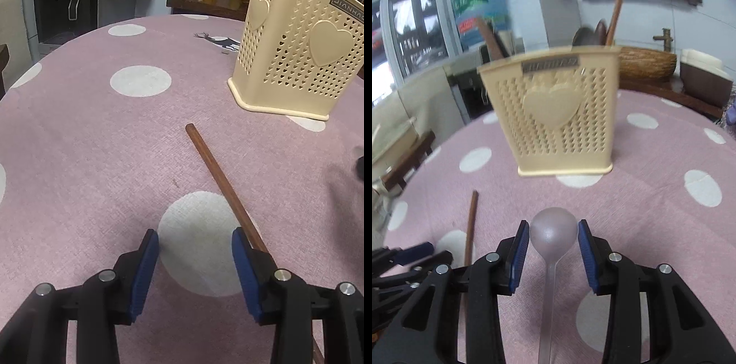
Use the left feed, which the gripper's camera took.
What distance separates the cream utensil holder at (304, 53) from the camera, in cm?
15.5 cm
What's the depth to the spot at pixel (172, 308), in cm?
10.9 cm
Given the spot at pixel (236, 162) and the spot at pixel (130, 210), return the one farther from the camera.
The spot at pixel (236, 162)
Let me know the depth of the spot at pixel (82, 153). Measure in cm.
16.1 cm
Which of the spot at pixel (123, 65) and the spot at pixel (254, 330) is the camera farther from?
The spot at pixel (123, 65)
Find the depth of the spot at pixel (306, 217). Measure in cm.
15.0 cm
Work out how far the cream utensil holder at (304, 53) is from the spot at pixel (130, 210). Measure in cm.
19.7 cm
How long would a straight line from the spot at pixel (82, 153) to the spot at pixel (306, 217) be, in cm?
18.1 cm
